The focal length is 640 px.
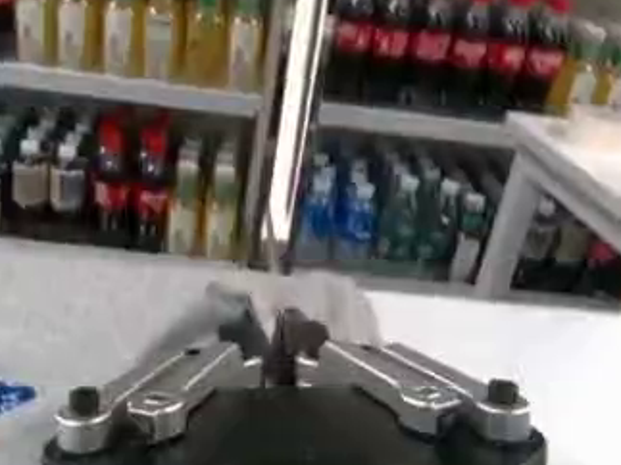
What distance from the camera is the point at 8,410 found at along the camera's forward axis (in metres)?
0.269

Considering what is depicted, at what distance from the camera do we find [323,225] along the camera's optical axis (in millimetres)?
1210

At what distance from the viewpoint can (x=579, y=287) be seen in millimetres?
1327

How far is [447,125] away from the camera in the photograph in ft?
3.710

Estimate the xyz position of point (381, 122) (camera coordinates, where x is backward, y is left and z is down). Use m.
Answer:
(-1.122, -0.122, -0.194)

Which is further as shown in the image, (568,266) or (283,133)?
(568,266)

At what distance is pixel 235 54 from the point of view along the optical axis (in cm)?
107.6

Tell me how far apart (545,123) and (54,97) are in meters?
0.949

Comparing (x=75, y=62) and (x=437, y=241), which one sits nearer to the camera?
(x=75, y=62)

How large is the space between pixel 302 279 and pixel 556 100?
3.097 feet

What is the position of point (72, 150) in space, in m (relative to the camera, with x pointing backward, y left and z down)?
(-1.125, 0.437, -0.149)

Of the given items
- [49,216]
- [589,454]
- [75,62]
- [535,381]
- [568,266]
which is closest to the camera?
[589,454]

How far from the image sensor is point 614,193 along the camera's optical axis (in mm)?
736

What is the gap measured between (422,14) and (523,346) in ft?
2.754

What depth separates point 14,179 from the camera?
1104 mm

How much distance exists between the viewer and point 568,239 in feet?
4.189

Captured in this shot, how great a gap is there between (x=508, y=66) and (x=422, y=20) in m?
0.177

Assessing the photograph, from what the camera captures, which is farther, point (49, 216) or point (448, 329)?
point (49, 216)

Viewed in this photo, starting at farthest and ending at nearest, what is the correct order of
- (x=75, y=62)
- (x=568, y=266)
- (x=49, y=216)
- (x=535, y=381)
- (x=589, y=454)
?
1. (x=568, y=266)
2. (x=49, y=216)
3. (x=75, y=62)
4. (x=535, y=381)
5. (x=589, y=454)

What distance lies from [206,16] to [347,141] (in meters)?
0.440

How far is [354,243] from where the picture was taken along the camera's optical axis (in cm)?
122.7

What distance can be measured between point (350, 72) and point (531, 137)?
1.159 feet

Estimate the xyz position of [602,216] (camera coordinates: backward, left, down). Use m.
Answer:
(-0.793, -0.349, -0.021)
